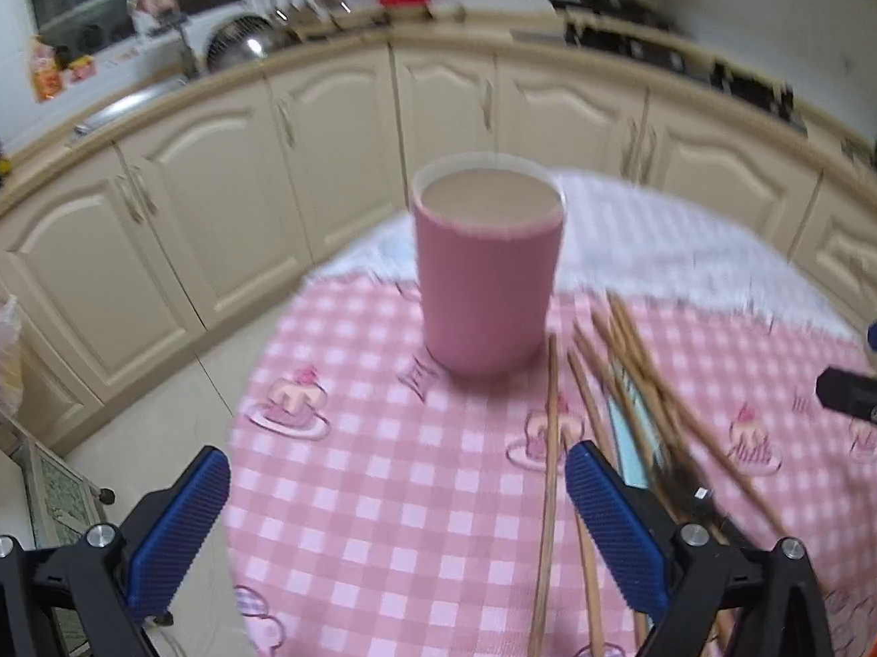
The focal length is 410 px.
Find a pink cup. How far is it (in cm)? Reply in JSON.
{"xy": [486, 278], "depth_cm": 19.2}
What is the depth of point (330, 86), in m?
1.032
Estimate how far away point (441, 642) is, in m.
0.149
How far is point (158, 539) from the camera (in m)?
0.068
